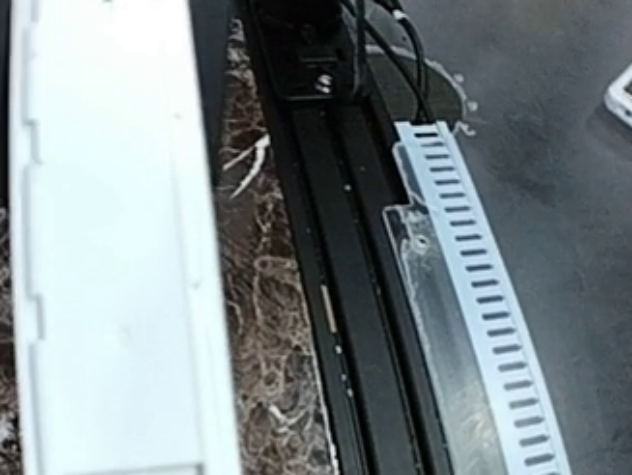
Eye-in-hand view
### Of the surface at (518, 188) and the surface at (491, 348), which has the smaller depth?
The surface at (491, 348).

### In this photo, does the surface at (619, 315) lie less than 30 inches from the point the shot was taken from? True or false?
True.

### please estimate depth for the surface at (416, 89)
A rough figure will do.
Around 19 inches.

### The surface at (200, 443) further away than the surface at (312, 313)? True or false?
False.

### Report the point-to-point distance between the surface at (619, 315) and the surface at (312, 313). A rough figure will do.
Around 8 inches.

